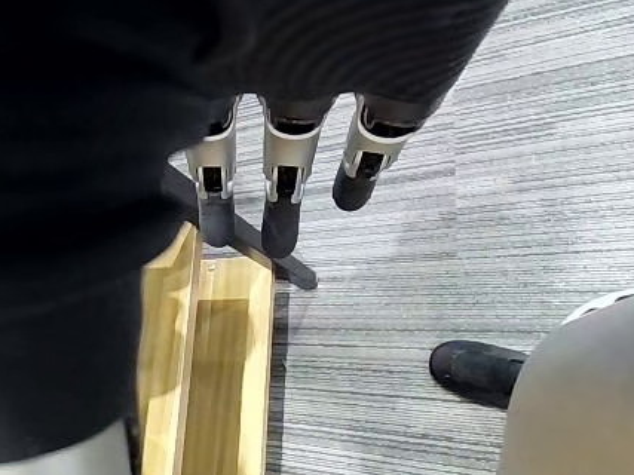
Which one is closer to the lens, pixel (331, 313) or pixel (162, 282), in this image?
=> pixel (162, 282)
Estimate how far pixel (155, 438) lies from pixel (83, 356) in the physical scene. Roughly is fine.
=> 13 inches
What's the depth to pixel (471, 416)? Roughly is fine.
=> 20 inches
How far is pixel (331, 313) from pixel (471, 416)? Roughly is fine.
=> 8 inches
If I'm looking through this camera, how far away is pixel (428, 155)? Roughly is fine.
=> 24 inches
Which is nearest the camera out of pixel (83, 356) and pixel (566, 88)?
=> pixel (83, 356)
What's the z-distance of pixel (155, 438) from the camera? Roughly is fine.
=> 13 inches
